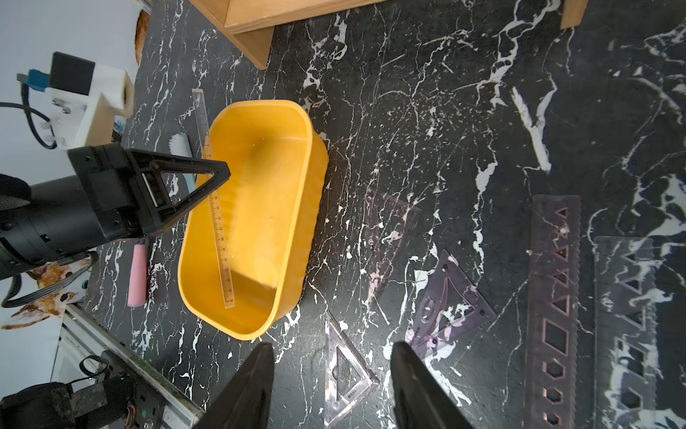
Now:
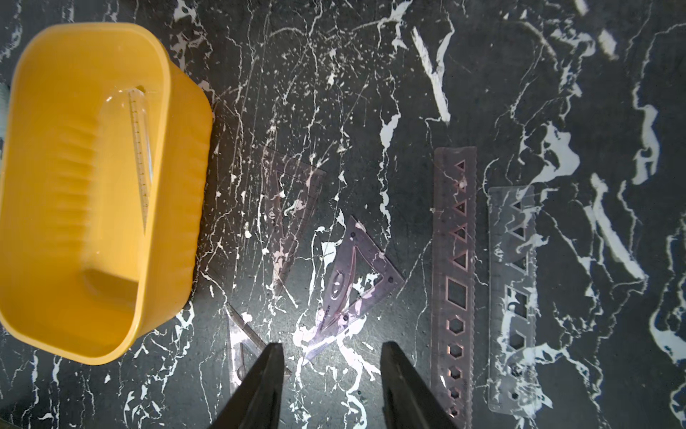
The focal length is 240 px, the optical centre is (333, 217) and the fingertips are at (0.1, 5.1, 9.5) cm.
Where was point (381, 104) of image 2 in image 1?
[478, 153]
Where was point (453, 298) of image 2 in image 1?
[551, 341]
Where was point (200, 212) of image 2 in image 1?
[313, 234]
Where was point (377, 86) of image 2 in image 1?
[475, 138]
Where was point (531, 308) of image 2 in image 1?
[649, 367]
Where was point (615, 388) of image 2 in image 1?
out of view
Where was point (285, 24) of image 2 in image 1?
[392, 88]
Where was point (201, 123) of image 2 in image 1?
[321, 166]
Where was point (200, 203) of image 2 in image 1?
[314, 227]
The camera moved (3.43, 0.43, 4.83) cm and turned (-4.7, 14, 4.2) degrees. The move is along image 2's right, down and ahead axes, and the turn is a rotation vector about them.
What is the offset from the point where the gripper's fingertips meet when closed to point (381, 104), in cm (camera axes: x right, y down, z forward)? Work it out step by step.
Match in image 1: (478, 153)
Lens distortion: small, but non-square pixels can throw off triangulation
Depth ~ 20.7 cm
Right of the camera ~ 4.2 cm
Down from the camera ~ -9.1 cm
From the fingertips = (right, down, depth) - fingertips = (4.2, -9.1, 20.7) - (0.1, 5.1, 9.5) = (4.1, -14.2, 11.2) cm
Between the fingers? no
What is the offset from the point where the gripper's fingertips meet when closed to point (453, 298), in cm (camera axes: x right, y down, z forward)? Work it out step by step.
Match in image 1: (551, 341)
Lens distortion: small
Corrected for the turn = (551, 341) rotated by (4.7, -14, -4.2) degrees = (463, 289)
Parallax in x = 463 - 453 = 10 px
Pixels from centre = 463 - 333 = 130 px
Depth = (focal length * move right - pixels from centre * move ahead) / parallax = (240 * 3.43 - 130 * 4.83) / 10 = (823.2 - 627.9) / 10 = 195.3 / 10 = 19.5 cm
Right of the camera ~ 9.8 cm
Down from the camera ~ 6.1 cm
From the fingertips = (right, down, depth) - fingertips = (9.8, 6.1, 19.5) - (0.1, 5.1, 9.5) = (9.7, 1.0, 10.0) cm
Between the fingers? no
